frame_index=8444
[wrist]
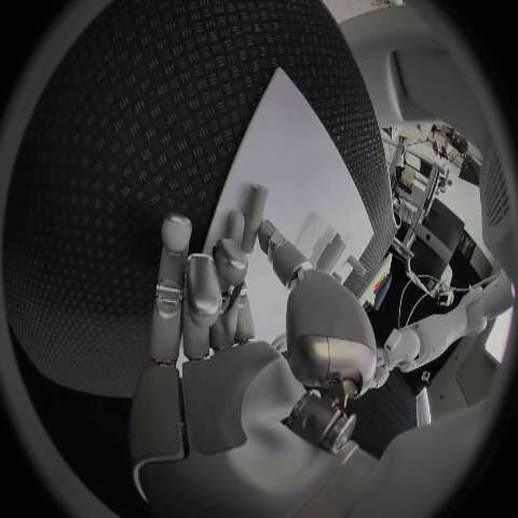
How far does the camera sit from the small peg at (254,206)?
0.120 meters
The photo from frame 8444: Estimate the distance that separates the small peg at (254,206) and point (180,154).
0.068 meters
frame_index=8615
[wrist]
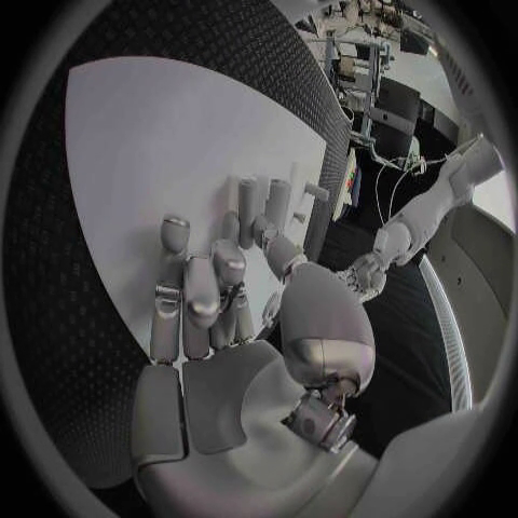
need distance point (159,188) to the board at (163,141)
0.024 meters
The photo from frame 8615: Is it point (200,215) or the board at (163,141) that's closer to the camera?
The board at (163,141)
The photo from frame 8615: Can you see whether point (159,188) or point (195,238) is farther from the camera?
Point (195,238)
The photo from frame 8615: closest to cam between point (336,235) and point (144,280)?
Point (144,280)
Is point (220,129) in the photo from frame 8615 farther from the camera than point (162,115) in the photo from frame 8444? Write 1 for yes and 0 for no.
1
